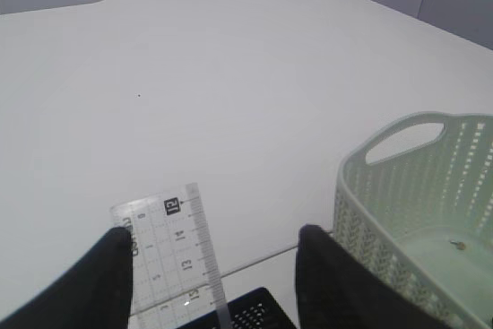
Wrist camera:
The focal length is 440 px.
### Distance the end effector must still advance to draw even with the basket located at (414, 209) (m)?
0.167 m.

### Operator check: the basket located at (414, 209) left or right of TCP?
Right.

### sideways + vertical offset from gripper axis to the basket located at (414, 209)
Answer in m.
0.139 m right, then 0.080 m down.

